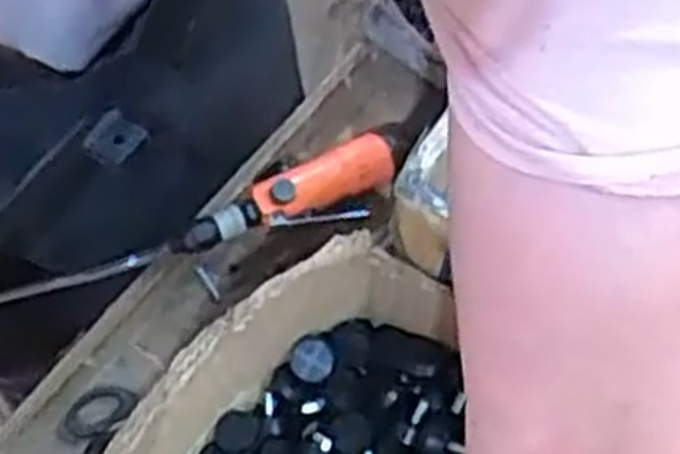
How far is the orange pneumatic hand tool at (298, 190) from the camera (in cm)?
83.2
